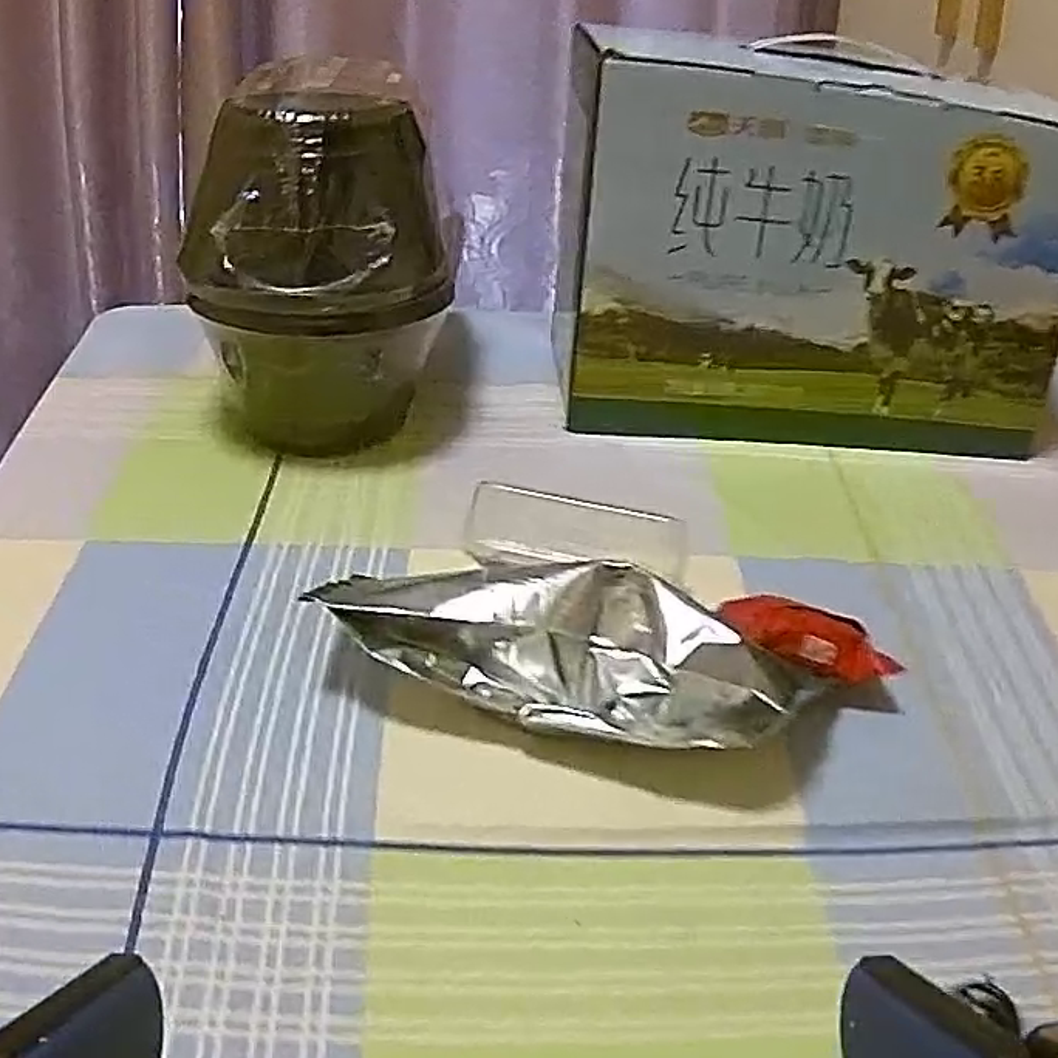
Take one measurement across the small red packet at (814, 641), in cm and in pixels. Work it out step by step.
Physical size ~ 7.3 cm
Endpoints: (720, 605), (897, 673)
Apparent size = sqrt((897 - 720)**2 + (673 - 605)**2) = 190 px
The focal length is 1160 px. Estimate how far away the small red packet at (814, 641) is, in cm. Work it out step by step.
Depth = focal length * physical size / apparent size = 1160 * 7.3 / 190 = 44.6 cm
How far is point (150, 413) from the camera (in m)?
0.58
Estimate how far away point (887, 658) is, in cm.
42.2
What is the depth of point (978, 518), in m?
0.56
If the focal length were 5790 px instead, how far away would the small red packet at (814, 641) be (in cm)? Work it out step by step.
Depth = focal length * physical size / apparent size = 5790 * 7.3 / 190 = 222.5 cm
